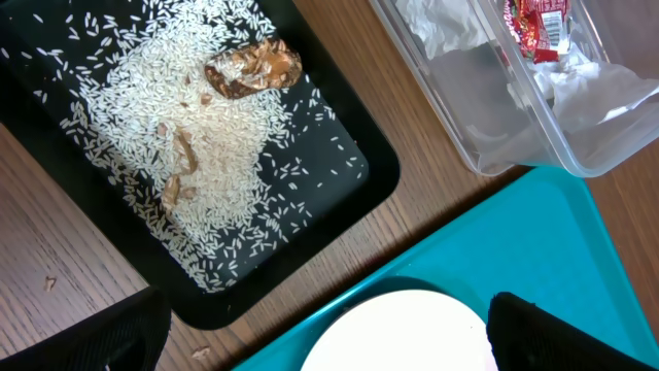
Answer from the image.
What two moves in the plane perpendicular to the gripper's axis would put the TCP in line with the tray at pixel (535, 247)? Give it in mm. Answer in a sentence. The in-plane displacement from the gripper axis to the tray at pixel (535, 247) amounts to 198 mm to the right and 122 mm down.
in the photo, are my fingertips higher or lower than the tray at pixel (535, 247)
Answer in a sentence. The fingertips are lower in the photo.
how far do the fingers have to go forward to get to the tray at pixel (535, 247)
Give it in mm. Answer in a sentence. Along the tool axis, the tray at pixel (535, 247) sits beyond the tool tip by 192 mm.
